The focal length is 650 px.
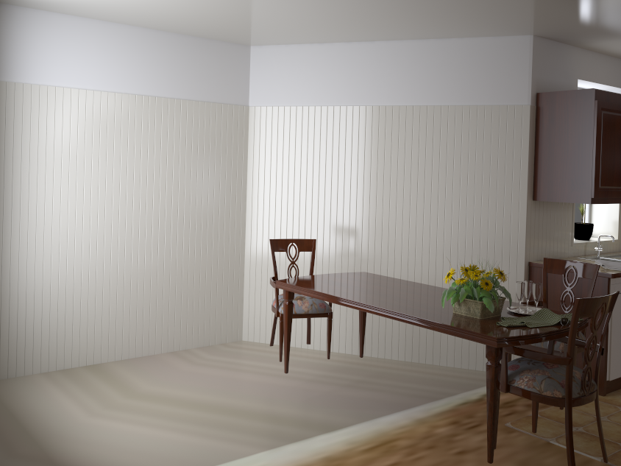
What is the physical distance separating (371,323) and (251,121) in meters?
1.89

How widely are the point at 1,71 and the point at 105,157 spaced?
88cm

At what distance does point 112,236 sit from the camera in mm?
4708

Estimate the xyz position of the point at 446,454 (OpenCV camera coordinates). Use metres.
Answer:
(0.69, 1.13, 3.44)

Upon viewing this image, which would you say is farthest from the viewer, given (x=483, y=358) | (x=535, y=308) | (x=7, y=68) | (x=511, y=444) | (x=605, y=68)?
(x=605, y=68)

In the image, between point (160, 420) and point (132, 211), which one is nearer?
point (160, 420)

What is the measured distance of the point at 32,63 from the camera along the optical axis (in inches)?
167

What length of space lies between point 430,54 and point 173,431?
10.4 ft

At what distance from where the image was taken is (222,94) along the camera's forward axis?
5.17 metres

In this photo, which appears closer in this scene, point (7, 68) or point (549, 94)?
point (7, 68)

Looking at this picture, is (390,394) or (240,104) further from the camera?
(240,104)

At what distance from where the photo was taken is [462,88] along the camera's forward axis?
4.77m

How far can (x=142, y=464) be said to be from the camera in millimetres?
3201

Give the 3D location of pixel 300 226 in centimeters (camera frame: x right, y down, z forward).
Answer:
(-8, -6, 526)

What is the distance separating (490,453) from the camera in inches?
113

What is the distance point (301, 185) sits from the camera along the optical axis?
5232mm

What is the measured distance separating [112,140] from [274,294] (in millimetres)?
1784

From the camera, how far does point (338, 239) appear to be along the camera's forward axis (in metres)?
5.17

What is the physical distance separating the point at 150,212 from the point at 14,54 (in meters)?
1.44

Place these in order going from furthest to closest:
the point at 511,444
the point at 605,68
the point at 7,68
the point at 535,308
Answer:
the point at 605,68, the point at 7,68, the point at 511,444, the point at 535,308

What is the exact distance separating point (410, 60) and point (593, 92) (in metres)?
1.31

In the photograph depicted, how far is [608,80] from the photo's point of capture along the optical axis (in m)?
5.30

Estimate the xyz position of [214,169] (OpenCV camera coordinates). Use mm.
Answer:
(-770, -508, 5181)
